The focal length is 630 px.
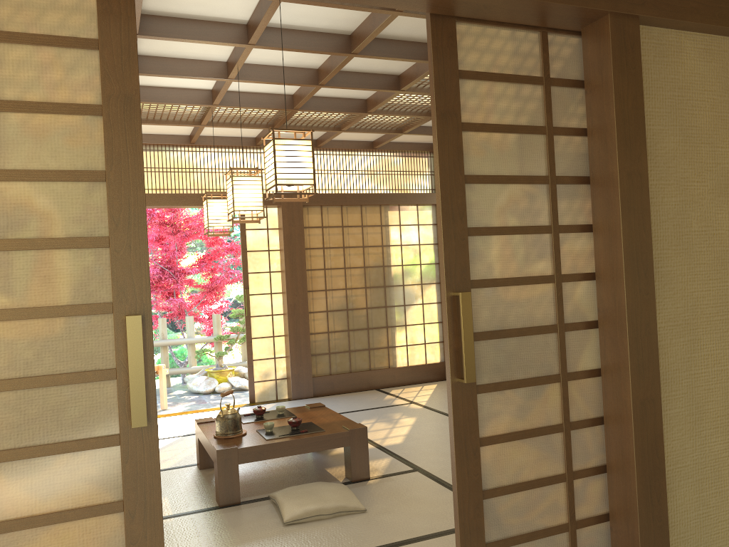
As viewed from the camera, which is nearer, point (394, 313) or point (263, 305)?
point (263, 305)

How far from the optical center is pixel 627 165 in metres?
2.21

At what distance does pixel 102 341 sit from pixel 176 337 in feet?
38.2

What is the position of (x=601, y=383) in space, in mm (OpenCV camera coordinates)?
(888, 412, 2368)

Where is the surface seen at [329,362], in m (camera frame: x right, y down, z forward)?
(-0.41, 1.06, 7.46)

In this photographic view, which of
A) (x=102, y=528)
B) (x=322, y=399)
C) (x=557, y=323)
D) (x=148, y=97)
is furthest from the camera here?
(x=322, y=399)

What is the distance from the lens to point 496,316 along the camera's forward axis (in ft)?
7.22

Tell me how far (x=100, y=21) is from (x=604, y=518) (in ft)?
7.73

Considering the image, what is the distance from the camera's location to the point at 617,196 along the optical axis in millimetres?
2201

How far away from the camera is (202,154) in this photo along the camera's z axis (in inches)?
274

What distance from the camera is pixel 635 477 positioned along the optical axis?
7.19 ft

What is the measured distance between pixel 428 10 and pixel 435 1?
7 cm

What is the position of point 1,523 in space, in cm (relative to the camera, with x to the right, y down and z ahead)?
(-93, 64, 161)

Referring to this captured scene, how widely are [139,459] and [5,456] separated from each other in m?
0.33

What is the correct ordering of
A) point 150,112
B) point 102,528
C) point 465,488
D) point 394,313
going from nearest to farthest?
point 102,528 < point 465,488 < point 150,112 < point 394,313

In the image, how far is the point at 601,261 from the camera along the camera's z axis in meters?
2.29

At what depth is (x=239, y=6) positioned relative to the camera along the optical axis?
3.81 m

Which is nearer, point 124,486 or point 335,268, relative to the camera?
point 124,486

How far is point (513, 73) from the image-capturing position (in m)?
2.25

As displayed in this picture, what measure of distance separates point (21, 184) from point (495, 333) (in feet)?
4.99

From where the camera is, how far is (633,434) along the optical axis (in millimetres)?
2189

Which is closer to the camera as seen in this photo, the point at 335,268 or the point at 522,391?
the point at 522,391

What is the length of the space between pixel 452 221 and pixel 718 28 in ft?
4.34
